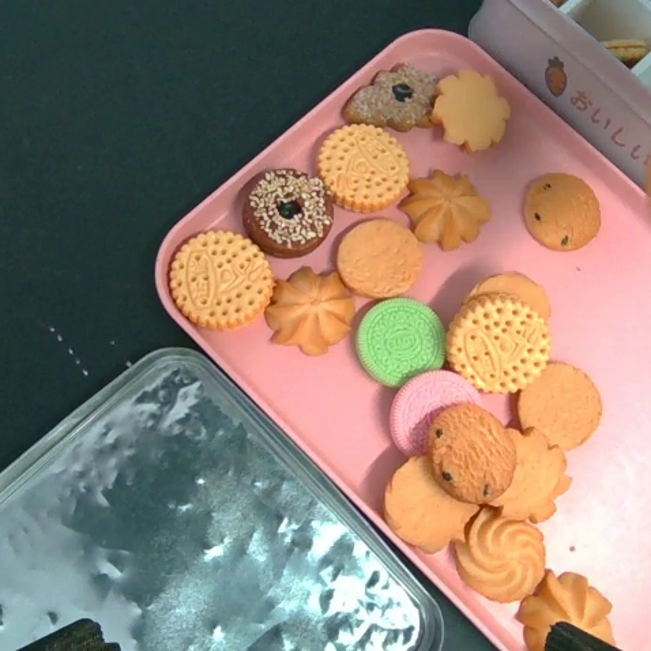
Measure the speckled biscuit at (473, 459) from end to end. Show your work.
Physical span ≈ 4.3 cm
Edges: (443, 410), (497, 496)
Apparent span = √((497 - 443)² + (496 - 410)²) = 102 px
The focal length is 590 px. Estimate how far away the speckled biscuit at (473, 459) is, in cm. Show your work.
Depth = focal length · physical span / apparent span = 590 · 4.3 / 102 = 24.9 cm
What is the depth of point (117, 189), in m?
0.299
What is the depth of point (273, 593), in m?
0.260
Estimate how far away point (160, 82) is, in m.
0.314
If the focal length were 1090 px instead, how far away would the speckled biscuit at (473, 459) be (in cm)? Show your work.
Depth = focal length · physical span / apparent span = 1090 · 4.3 / 102 = 46.0 cm
